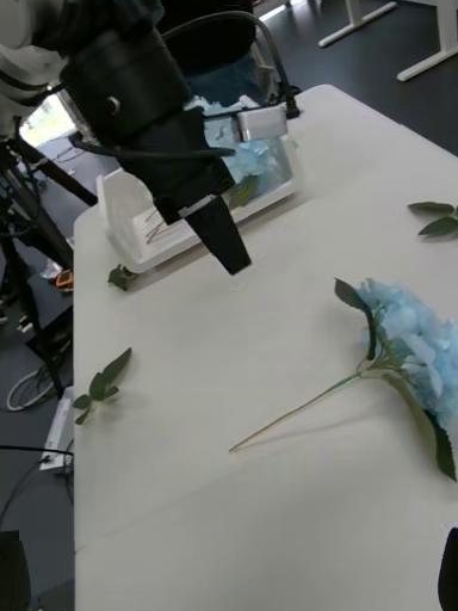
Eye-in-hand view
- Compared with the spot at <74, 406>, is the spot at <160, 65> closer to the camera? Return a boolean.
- true
